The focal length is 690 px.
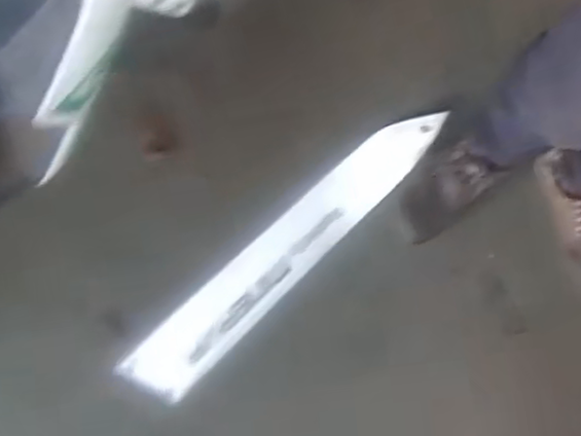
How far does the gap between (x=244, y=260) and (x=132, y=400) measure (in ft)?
0.975

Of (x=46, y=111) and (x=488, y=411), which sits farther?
(x=488, y=411)

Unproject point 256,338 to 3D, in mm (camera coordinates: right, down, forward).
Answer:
(-57, 202, 1161)

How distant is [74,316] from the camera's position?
1.181 m

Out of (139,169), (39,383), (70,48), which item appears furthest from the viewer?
(139,169)

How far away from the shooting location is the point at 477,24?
1.265 m

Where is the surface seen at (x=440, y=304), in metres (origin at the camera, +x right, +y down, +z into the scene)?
(0.253, 0.147, 1.178)

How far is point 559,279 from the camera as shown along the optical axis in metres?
1.157

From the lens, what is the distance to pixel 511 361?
3.833 feet

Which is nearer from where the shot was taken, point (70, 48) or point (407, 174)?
point (70, 48)

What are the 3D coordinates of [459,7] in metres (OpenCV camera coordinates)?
(0.302, -0.377, 1.246)

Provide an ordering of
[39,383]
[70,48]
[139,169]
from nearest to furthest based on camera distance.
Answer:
[70,48] → [39,383] → [139,169]

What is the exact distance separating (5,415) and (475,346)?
0.766m

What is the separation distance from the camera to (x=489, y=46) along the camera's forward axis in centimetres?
128.2

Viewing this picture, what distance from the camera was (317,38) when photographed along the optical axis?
1.237 meters

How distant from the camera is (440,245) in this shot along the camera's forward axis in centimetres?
116.3

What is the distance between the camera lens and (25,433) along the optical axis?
1.075 m

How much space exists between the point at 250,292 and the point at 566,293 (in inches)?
20.57

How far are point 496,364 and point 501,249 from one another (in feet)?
0.637

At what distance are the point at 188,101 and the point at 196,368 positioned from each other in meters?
0.461

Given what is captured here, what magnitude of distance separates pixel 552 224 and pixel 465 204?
0.485 feet

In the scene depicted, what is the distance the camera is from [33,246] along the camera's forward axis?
1.169 m

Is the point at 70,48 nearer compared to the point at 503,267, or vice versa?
the point at 70,48
